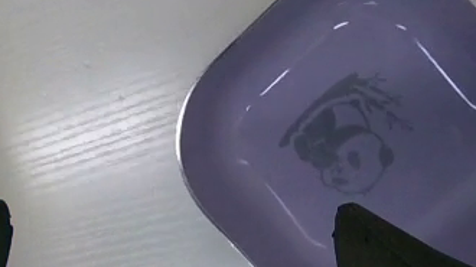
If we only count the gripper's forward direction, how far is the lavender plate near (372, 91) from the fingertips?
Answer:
approx. 11.1 centimeters
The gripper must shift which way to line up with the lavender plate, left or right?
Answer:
right
